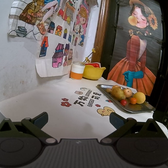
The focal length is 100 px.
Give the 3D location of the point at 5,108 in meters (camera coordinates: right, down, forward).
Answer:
(-0.186, 0.055, 0.166)

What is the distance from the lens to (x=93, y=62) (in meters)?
0.840

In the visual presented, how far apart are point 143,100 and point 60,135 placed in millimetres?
391

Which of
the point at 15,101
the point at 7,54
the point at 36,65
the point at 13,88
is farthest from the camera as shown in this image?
the point at 36,65

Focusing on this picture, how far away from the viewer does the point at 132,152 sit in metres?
0.042

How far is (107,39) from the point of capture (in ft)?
3.177

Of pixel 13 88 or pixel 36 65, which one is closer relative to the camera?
pixel 13 88

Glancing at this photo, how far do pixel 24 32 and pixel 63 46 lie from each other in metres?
0.222

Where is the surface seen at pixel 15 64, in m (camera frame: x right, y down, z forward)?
(-0.191, -0.059, 0.213)

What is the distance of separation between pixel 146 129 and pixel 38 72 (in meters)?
0.331

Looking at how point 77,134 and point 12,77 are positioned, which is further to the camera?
point 12,77

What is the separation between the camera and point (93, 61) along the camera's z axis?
2.755ft

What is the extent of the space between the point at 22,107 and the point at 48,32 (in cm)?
27.9

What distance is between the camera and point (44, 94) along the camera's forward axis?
30.3 centimetres

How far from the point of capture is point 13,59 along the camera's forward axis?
0.205 meters

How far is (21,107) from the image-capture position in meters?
0.193

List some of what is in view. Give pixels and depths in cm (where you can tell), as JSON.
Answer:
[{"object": "yellow citrus", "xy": [139, 97], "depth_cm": 38.3}, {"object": "green pear", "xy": [117, 93], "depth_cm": 37.7}, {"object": "yellow bowl", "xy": [93, 73], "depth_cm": 65.5}, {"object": "red cherry tomato", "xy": [123, 102], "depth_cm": 34.7}, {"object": "metal tray", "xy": [138, 109]}]

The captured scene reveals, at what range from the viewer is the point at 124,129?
0.070 metres
